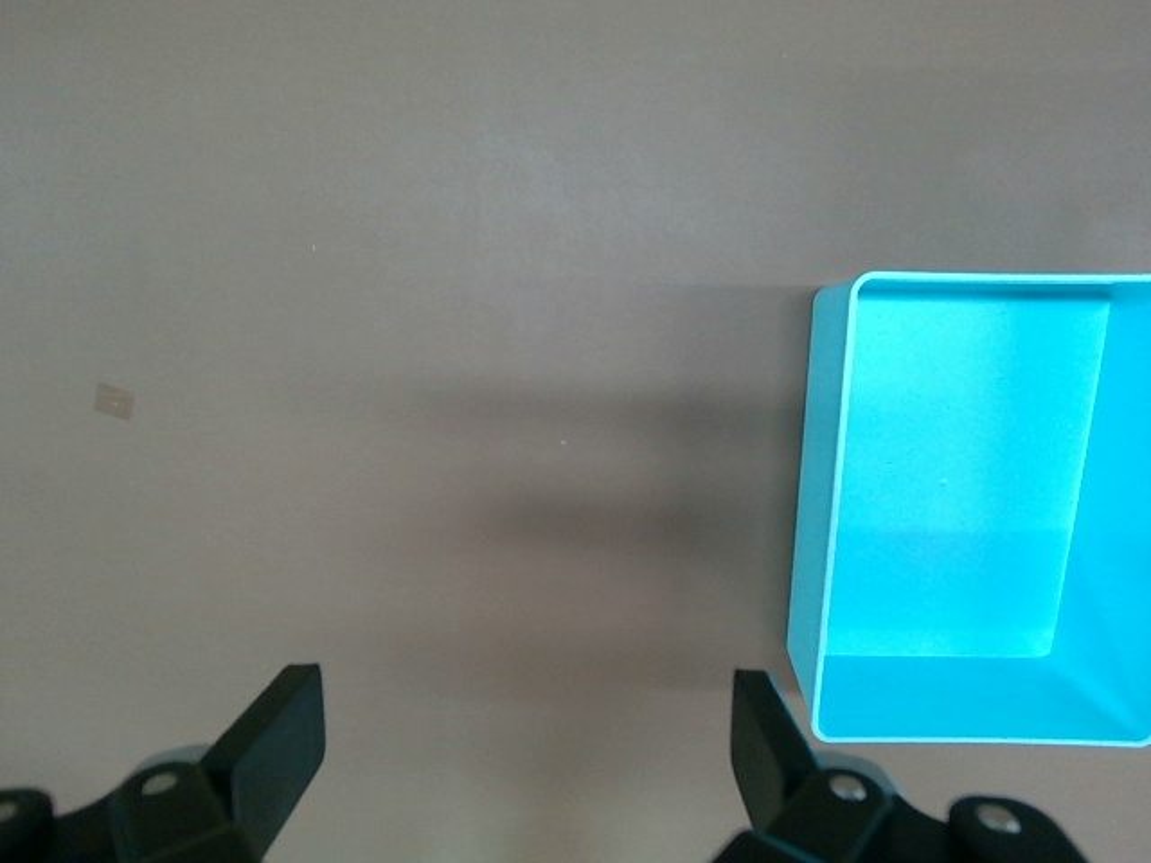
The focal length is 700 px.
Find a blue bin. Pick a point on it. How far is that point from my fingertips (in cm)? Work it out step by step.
Where the fingertips would meet: at (534, 687), depth ≈ 16.4 cm
Blue bin: at (973, 583), depth ≈ 56.1 cm
Ahead = object depth − fingertip depth = 56.1 − 16.4 = 39.7 cm
Right of the fingertips ≈ 33.1 cm
Down from the fingertips ≈ 6.1 cm
Distance = √(ahead² + right² + down²) = √(39.7² + 33.1² + 6.1²) = 52.0 cm
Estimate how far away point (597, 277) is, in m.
0.520
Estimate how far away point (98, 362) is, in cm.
53.8
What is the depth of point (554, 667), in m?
0.585
